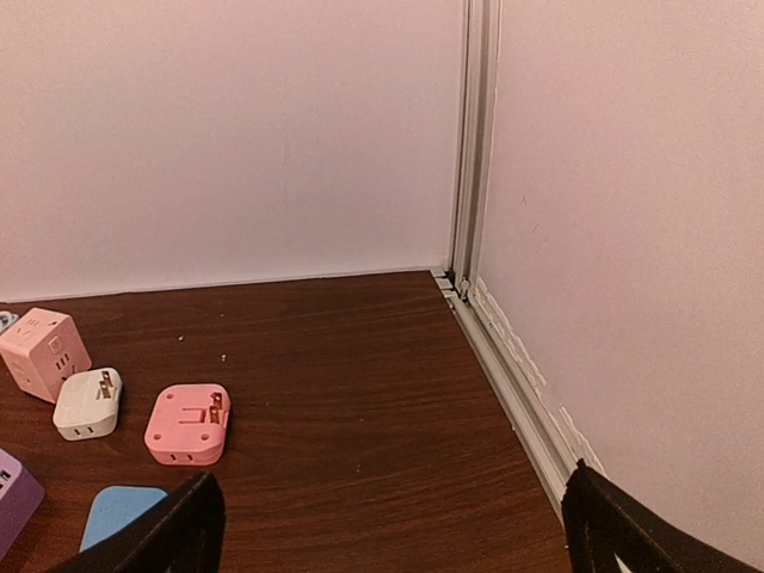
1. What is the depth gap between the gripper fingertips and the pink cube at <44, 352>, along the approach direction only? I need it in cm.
13.8
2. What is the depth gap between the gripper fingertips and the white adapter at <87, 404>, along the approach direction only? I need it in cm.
12.4
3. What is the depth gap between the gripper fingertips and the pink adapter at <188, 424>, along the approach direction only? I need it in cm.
12.2
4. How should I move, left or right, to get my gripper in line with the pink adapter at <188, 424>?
left
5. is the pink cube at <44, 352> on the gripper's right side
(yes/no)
no
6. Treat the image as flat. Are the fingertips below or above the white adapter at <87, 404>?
below
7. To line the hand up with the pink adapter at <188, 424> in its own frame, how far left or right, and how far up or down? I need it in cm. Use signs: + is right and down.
[-13.9, 9.9]
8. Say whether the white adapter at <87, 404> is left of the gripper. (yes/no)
yes
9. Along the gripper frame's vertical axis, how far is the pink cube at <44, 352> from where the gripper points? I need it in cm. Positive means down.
6.2
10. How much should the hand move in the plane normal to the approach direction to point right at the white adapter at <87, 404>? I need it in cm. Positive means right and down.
[-23.6, 9.7]
